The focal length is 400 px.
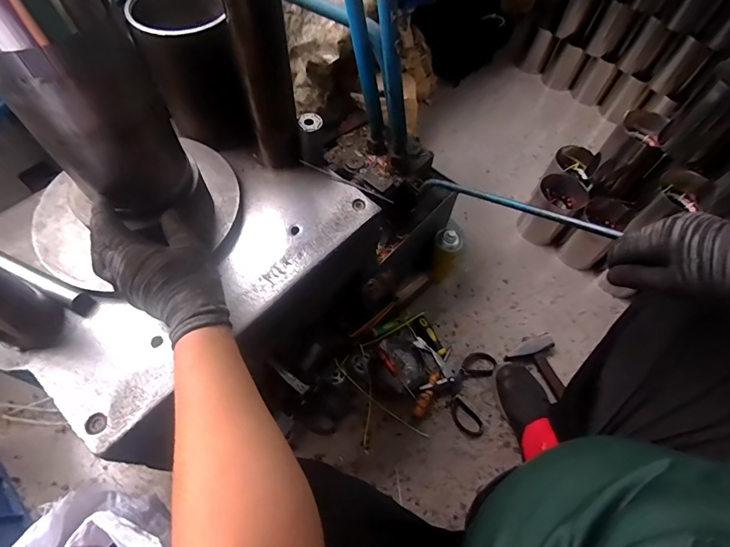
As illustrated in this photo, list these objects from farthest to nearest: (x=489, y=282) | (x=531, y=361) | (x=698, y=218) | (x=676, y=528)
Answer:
(x=489, y=282)
(x=531, y=361)
(x=698, y=218)
(x=676, y=528)

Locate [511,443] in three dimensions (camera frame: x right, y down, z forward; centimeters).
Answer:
(31.4, 36.5, 84.8)

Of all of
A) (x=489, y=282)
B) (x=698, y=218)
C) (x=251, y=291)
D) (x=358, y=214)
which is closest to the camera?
(x=698, y=218)

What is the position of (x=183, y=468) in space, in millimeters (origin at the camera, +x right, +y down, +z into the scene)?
(-142, 153, 311)

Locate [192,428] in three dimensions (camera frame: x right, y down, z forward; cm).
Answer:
(-14.3, 12.8, 32.7)

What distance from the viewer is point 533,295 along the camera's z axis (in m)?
1.027

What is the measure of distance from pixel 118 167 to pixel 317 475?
0.389 meters

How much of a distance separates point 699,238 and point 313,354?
2.224ft

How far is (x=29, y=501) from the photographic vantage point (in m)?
0.748

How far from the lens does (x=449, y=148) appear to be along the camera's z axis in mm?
1299

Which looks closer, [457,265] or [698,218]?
[698,218]

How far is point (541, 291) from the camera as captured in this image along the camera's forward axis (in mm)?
1036

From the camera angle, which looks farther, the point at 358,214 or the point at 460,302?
the point at 460,302

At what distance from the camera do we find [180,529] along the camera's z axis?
28.6 cm

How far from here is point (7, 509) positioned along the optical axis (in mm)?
716

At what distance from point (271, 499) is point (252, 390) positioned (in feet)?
0.332

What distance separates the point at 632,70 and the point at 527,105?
1.031 feet

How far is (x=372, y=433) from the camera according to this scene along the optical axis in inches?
33.28

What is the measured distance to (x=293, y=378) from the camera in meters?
0.846

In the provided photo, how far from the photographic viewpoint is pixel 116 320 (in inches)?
19.31

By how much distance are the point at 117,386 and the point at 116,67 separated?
33.1 centimetres

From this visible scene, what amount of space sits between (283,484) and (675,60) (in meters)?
1.528

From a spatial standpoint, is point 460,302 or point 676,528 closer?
point 676,528
